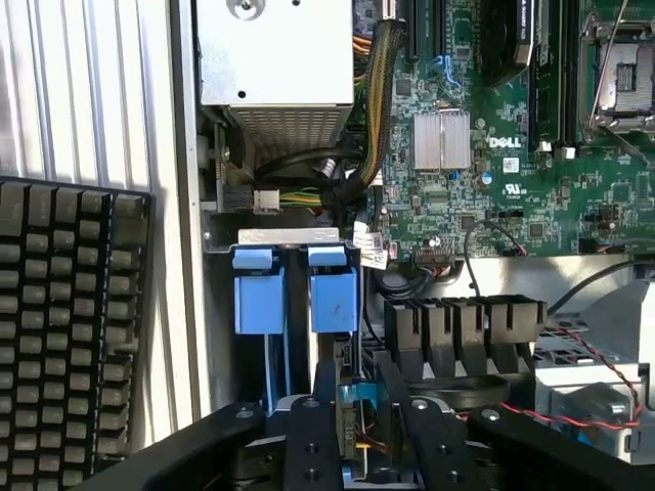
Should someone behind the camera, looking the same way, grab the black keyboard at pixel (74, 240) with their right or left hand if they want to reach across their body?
Right.
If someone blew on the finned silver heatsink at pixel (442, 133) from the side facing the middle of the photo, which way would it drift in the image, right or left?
Right.
